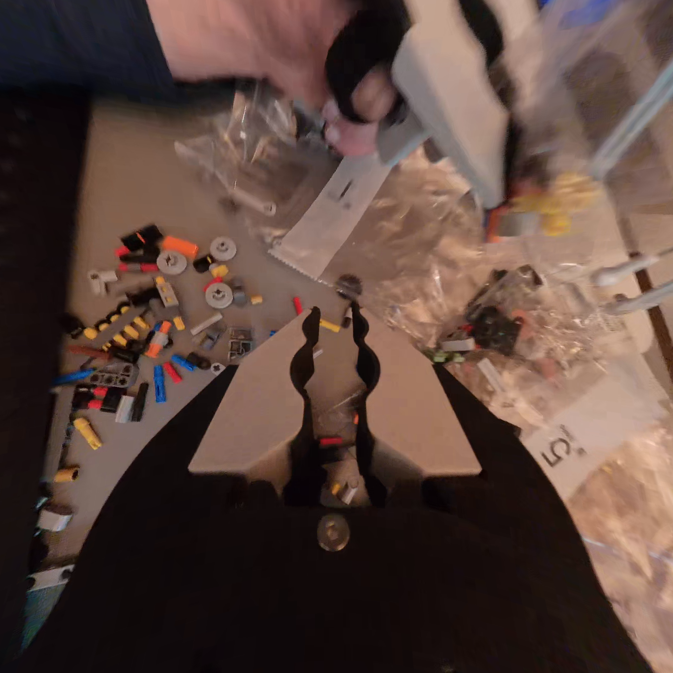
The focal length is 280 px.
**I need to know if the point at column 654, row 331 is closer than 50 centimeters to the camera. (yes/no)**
yes

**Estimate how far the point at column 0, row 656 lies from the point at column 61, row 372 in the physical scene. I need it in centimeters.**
13.7 centimeters

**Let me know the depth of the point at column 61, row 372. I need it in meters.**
0.177 meters or so.

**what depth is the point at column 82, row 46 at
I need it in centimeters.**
About 17.1 centimeters from the camera.

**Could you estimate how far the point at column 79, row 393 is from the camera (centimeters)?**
Around 17.2 centimeters.

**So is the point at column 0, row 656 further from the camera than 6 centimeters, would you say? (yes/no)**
yes

